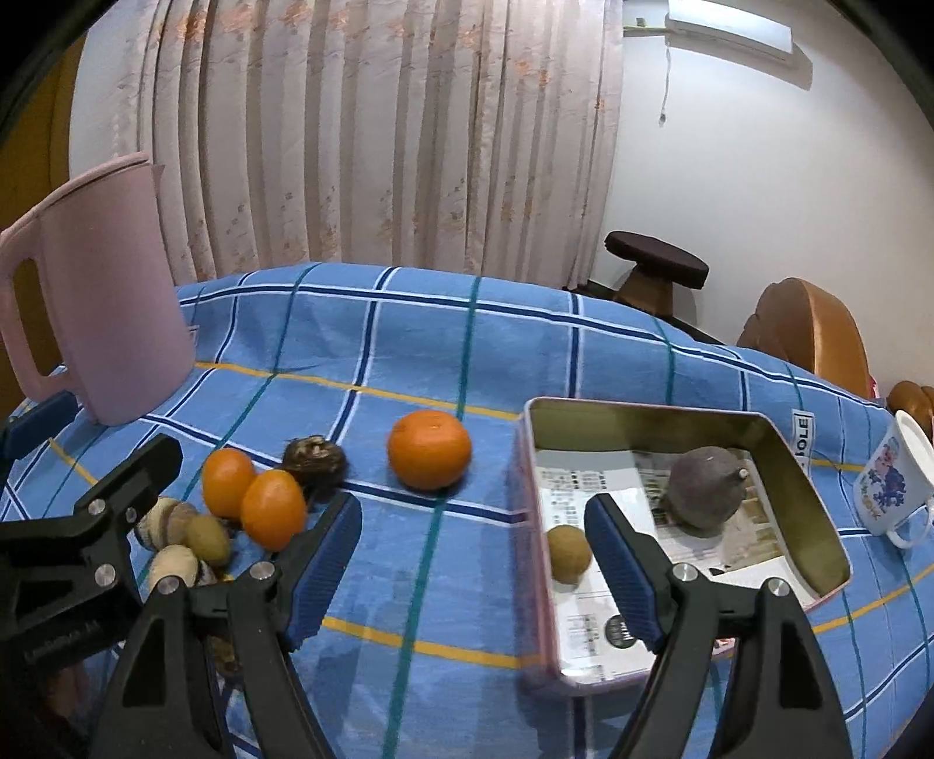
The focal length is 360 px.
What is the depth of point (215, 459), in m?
0.16
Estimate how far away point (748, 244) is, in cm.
156.6
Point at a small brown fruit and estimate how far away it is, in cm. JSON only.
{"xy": [570, 552], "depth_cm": 15.2}
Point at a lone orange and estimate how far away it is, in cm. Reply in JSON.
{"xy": [429, 449], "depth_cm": 18.5}
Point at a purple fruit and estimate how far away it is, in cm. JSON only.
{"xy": [707, 488], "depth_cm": 16.3}
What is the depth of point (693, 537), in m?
0.18
